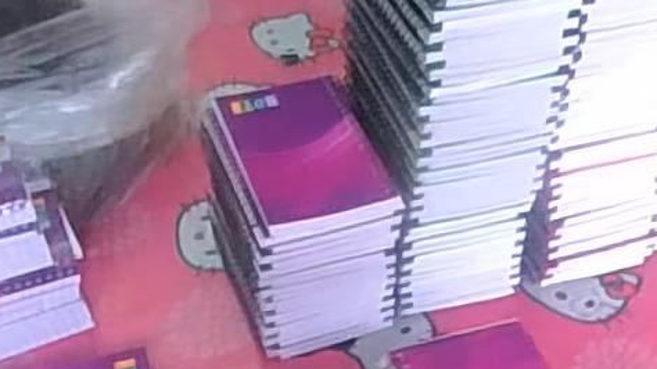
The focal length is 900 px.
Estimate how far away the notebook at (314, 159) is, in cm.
55.0
